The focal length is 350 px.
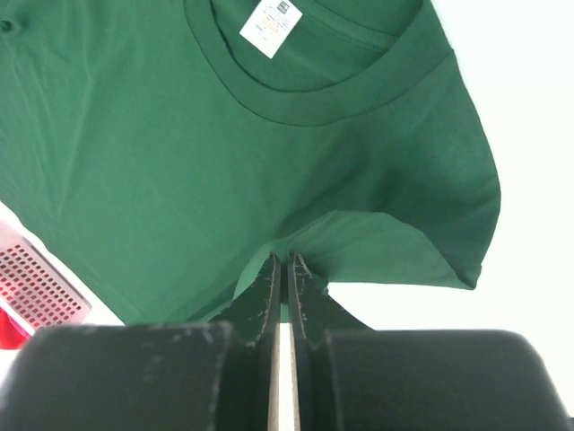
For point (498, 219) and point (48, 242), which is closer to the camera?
point (498, 219)

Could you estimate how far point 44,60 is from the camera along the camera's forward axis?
357 millimetres

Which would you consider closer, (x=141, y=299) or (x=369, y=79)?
(x=369, y=79)

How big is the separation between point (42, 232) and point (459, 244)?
656 mm

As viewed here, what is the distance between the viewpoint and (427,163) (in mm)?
224

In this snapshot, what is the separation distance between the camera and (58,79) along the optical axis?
0.362 metres

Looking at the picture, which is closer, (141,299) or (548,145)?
(548,145)

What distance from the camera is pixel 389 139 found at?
0.742 ft

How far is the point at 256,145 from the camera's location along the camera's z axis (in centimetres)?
28.2

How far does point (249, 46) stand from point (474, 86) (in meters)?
0.147

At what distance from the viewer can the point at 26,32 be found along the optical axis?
347mm

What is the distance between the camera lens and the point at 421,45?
0.181 metres

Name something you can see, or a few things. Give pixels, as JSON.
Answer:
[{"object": "shoulder", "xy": [359, 238]}]

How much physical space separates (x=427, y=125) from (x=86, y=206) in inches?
17.74

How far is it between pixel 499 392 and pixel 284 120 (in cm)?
24.6

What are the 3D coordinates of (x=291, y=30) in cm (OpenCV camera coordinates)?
(0.2, -11.8, 21.6)

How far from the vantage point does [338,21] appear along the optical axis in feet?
0.666

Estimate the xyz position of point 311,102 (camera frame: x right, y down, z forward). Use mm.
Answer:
(16, -80, 239)
